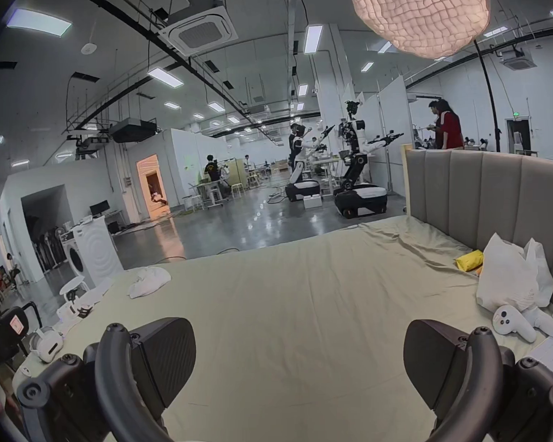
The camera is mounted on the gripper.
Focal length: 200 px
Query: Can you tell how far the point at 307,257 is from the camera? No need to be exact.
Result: Relative to the camera, the point at 307,257 sits at a depth of 0.8 m.
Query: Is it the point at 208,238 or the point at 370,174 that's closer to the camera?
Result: Of the two, the point at 208,238 and the point at 370,174, the one nearest the camera is the point at 208,238.
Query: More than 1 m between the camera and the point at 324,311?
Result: no
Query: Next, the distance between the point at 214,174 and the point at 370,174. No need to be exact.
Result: The actual distance between the point at 214,174 and the point at 370,174 is close to 4.6 m.
